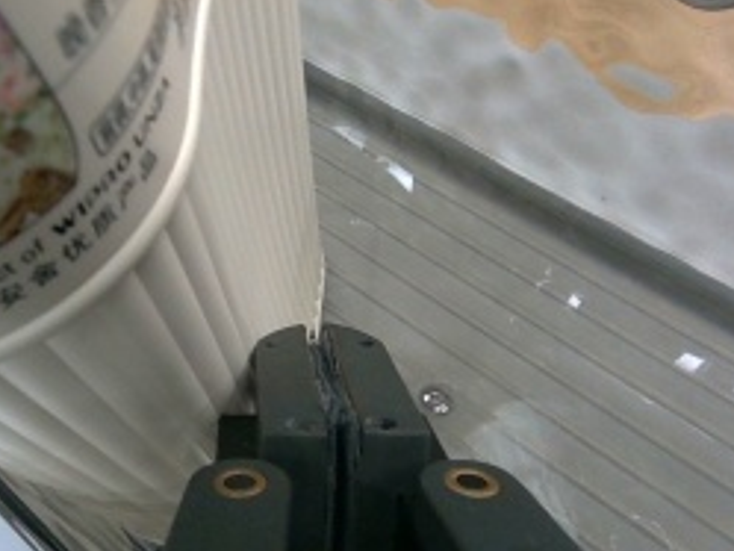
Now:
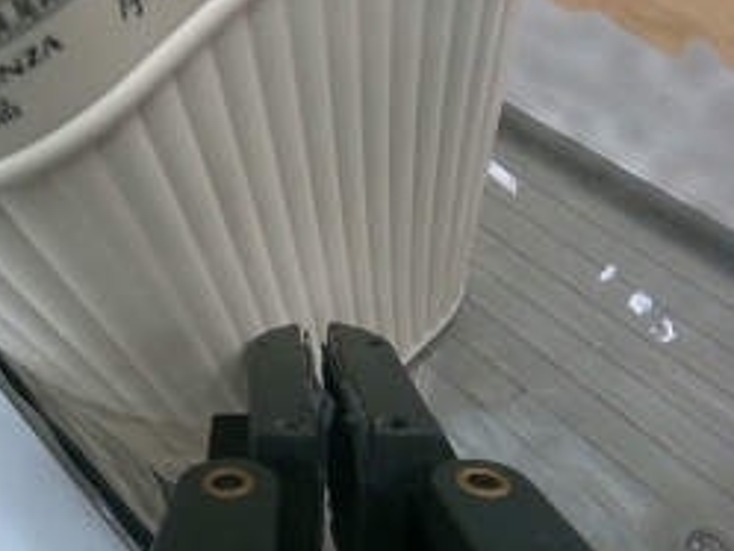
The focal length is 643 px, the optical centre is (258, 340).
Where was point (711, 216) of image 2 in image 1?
[455, 138]
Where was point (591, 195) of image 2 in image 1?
[361, 129]
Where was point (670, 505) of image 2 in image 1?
[412, 370]
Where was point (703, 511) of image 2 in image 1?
[437, 372]
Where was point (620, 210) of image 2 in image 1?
[384, 139]
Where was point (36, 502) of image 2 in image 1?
out of view
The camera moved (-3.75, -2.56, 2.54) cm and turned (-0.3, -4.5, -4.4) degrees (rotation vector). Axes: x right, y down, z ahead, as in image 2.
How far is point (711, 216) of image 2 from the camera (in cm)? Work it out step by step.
In image 1: (455, 138)
Lens distortion: small
Without the rotation = (455, 138) rotated by (0.3, 4.5, 4.4) degrees = (528, 147)
Disparity in x = 528 - 711 = -183 px
Pixels from centre = 528 - 258 = 270 px
Depth = (focal length * move right - pixels from centre * move ahead) / disparity = (643 * (-3.75) - 270 * 2.54) / (-183) = (-2411.25 - 685.8) / (-183) = -3097.05 / (-183) = 16.9 cm
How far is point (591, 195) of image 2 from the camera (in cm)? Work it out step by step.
In image 1: (361, 129)
Lens distortion: small
Without the rotation = (361, 129) rotated by (0.3, 4.5, 4.4) degrees = (430, 132)
Disparity in x = 430 - 591 = -161 px
Pixels from centre = 430 - 258 = 172 px
Depth = (focal length * move right - pixels from centre * move ahead) / disparity = (643 * (-3.75) - 172 * 2.54) / (-161) = (-2411.25 - 436.88) / (-161) = -2848.13 / (-161) = 17.7 cm
